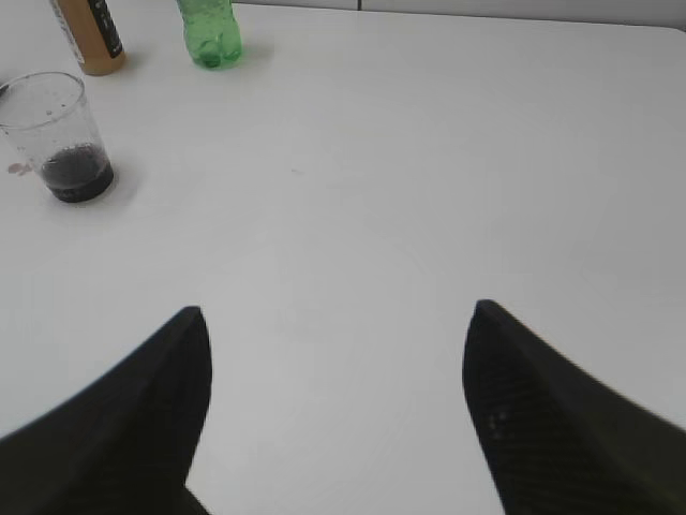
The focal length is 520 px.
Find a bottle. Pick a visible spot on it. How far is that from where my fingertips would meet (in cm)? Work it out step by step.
Where the fingertips would meet: at (340, 348), depth: about 12.1 cm
Bottle: at (87, 24), depth: about 53.8 cm
Forward = object depth - fingertip depth = 53.8 - 12.1 = 41.7 cm
Right of the fingertips: about -26.0 cm
Down from the fingertips: about -24.2 cm
Total distance = sqrt(forward^2 + right^2 + down^2) = sqrt(41.7^2 + (-26.0)^2 + (-24.2)^2) = 54.8 cm
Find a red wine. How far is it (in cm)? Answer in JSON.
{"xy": [77, 174], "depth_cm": 42.6}
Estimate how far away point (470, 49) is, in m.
0.592
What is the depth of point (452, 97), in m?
0.540
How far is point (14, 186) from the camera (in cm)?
47.1
